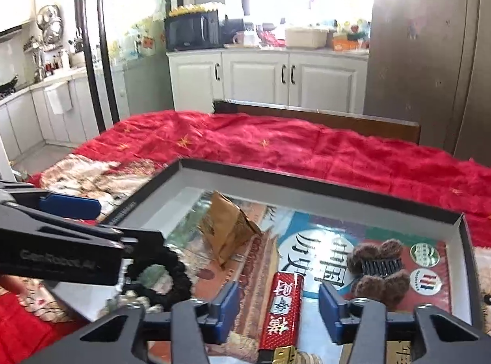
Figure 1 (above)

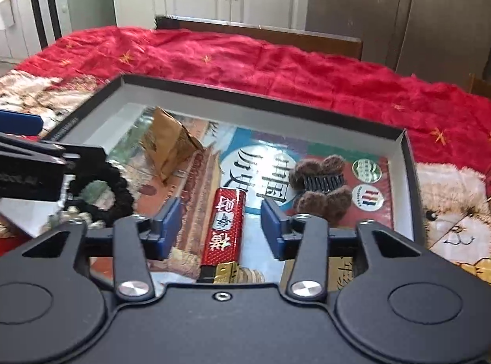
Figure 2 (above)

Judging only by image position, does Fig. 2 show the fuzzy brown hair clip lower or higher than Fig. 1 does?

higher

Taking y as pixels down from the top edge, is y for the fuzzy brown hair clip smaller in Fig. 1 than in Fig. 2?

no

